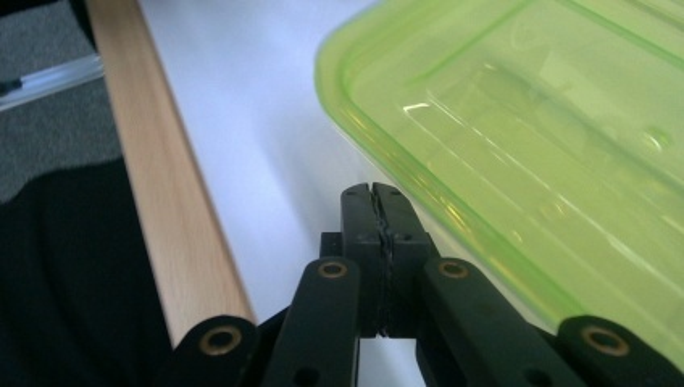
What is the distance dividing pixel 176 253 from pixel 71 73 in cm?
119.8

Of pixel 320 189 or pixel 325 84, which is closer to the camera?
pixel 320 189

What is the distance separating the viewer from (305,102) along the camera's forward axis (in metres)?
0.15

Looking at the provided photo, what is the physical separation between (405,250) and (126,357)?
224 millimetres

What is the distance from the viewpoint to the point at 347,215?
8.8 cm

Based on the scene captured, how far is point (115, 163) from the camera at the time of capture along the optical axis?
0.29 meters

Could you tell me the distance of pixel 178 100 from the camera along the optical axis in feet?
0.50

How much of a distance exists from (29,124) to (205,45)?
1.12 metres

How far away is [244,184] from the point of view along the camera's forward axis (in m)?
0.14

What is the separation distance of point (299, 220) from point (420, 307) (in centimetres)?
5.8

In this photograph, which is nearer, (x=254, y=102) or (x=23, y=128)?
(x=254, y=102)

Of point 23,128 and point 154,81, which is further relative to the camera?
point 23,128

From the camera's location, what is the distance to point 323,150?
13.4cm

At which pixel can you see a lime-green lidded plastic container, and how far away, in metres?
(533,162), 0.129 metres

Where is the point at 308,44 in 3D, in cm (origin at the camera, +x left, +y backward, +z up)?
(1.6, -16.7, 7.1)

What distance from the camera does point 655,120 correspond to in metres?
0.14

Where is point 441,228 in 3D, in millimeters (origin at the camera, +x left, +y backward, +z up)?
(-34, -119, -12)

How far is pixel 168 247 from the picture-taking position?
0.467 feet
